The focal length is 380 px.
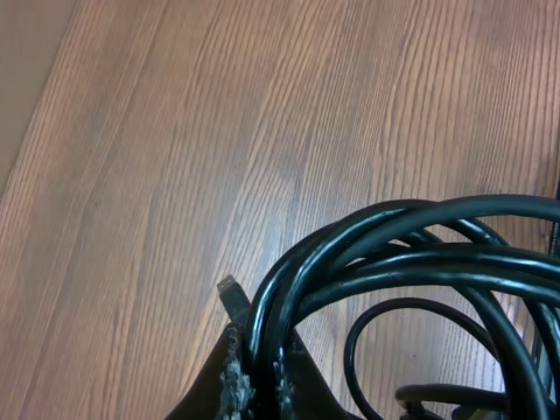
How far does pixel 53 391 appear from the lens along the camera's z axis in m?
0.50

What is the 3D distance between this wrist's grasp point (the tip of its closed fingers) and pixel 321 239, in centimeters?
3.2

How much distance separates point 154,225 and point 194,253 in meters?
0.07

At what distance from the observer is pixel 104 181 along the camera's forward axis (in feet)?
1.79

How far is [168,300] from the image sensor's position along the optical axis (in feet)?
1.61

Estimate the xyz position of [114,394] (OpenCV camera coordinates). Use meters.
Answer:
(-0.213, 0.238, 0.479)

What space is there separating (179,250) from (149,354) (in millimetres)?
137

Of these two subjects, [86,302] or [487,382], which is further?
[86,302]

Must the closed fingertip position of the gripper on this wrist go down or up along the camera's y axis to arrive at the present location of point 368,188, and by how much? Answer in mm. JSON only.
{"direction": "up", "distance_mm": 61}

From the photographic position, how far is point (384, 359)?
43.1 centimetres

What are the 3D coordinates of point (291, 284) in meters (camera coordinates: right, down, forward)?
(0.002, 0.016, 0.081)

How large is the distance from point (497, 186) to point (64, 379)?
602 millimetres

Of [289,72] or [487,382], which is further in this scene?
[289,72]

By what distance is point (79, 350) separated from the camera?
0.50 m

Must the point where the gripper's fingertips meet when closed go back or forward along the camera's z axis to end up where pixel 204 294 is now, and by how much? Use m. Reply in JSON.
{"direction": "forward", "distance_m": 0.389}

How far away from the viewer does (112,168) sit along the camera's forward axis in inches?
21.60

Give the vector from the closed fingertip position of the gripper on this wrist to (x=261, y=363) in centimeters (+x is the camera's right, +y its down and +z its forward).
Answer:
(0.0, -0.2, -1.7)

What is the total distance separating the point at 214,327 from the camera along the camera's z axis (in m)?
0.47

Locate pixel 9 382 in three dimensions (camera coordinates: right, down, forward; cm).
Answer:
(-37.5, 23.9, 51.0)

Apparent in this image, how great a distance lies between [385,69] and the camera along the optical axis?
502 millimetres

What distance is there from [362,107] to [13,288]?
0.56 meters

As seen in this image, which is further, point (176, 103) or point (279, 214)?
point (176, 103)

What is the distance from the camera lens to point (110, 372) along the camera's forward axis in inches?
19.14

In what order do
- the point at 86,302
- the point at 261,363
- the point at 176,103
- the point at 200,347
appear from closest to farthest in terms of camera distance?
the point at 261,363 < the point at 200,347 < the point at 86,302 < the point at 176,103

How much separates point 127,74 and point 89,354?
412mm

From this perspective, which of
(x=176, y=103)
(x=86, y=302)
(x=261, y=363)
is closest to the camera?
(x=261, y=363)

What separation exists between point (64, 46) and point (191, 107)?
270 mm
